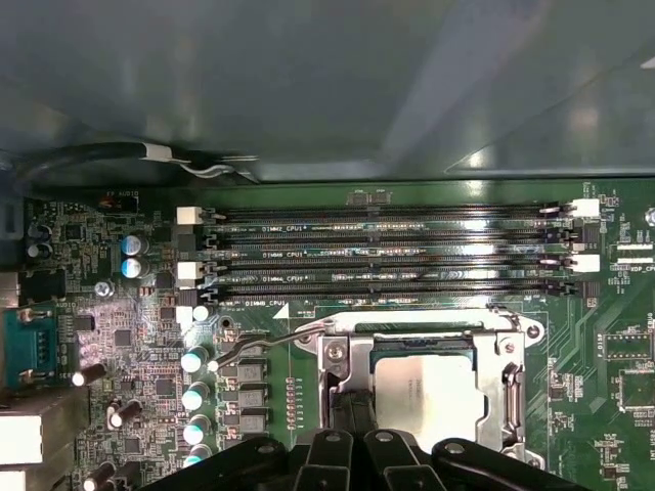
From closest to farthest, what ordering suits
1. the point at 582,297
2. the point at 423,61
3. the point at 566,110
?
the point at 423,61 < the point at 566,110 < the point at 582,297

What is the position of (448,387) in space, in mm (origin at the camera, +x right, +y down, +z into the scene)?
(49, 54, 161)

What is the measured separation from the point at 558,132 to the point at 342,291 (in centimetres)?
9.5

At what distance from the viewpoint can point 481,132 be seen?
0.348ft

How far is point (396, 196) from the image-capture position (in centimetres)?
16.6

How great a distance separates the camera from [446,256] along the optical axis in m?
0.17

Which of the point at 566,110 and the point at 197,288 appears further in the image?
the point at 197,288

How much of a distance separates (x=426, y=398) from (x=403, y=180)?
3.48 inches

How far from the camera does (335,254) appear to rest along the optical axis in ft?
0.55

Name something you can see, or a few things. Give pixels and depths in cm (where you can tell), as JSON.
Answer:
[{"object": "cpu", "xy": [435, 393], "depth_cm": 16.1}, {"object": "metal load plate", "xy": [504, 382], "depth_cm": 16.3}, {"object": "thin wire lever", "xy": [239, 347]}]

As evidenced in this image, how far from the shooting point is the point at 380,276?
0.17 meters

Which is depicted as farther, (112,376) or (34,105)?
(112,376)

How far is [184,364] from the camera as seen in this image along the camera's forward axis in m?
0.16

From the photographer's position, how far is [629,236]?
0.17 metres

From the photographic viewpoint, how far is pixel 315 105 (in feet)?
0.29

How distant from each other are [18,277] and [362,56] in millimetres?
145

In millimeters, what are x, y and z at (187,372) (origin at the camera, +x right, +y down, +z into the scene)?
(-58, 51, 168)

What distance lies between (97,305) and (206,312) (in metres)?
0.05
